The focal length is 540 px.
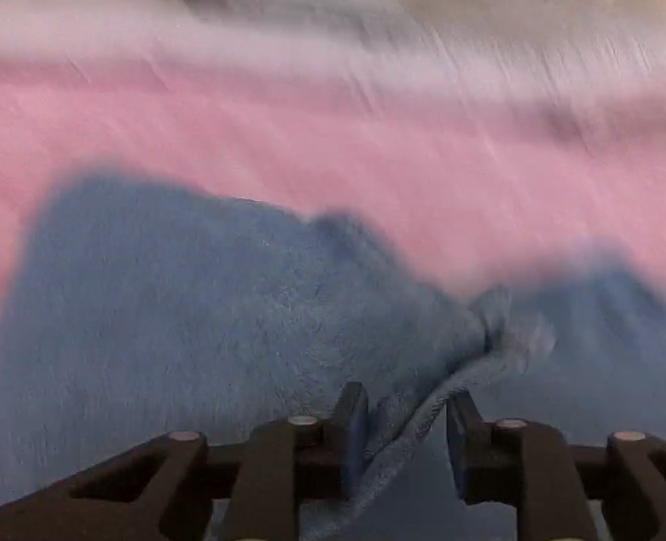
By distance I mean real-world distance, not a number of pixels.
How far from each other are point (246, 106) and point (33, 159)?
12.36 inches

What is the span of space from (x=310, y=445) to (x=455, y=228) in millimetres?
418

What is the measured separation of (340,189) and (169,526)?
1.551 feet

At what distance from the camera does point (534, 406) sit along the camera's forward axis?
0.263 m

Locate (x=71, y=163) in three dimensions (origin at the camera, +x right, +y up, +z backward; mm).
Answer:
(-254, 100, -471)

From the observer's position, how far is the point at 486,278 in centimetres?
42.7

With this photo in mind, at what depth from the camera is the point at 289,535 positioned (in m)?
0.067

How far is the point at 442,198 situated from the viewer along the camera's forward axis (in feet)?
1.830

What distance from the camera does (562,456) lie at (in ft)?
0.274

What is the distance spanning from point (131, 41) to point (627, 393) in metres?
0.762

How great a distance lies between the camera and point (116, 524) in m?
0.066

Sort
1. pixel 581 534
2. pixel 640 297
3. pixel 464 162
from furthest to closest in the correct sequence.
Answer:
pixel 464 162
pixel 640 297
pixel 581 534

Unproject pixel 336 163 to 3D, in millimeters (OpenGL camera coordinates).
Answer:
(2, 116, -583)

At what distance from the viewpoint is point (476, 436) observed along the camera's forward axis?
0.336 ft

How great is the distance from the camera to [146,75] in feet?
2.442

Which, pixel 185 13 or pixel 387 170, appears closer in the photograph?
pixel 387 170

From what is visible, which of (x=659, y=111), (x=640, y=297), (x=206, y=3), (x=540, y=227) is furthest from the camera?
(x=659, y=111)

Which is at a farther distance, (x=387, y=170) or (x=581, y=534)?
(x=387, y=170)

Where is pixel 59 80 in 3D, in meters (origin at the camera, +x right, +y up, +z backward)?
(-0.410, 0.272, -0.688)

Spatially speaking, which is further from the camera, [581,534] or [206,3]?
[206,3]

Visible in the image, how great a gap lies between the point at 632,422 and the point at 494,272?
7.75 inches

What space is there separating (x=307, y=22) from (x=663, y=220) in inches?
24.02

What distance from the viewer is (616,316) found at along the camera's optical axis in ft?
1.149
